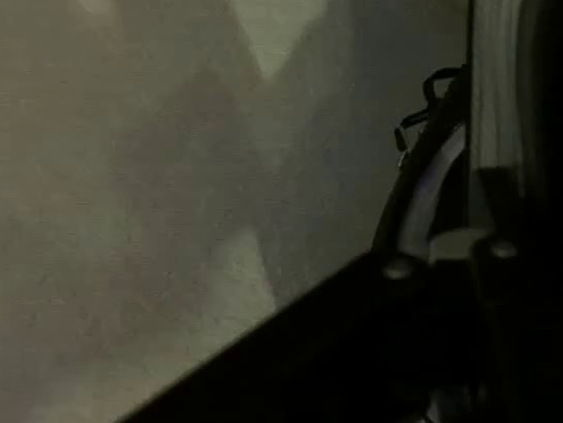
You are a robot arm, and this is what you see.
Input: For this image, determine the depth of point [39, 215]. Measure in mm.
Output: 310 mm
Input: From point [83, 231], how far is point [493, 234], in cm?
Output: 22 cm
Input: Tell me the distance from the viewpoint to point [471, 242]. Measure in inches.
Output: 5 in
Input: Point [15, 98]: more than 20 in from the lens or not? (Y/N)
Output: N
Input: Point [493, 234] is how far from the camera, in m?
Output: 0.13 m
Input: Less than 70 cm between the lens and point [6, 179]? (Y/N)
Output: Y
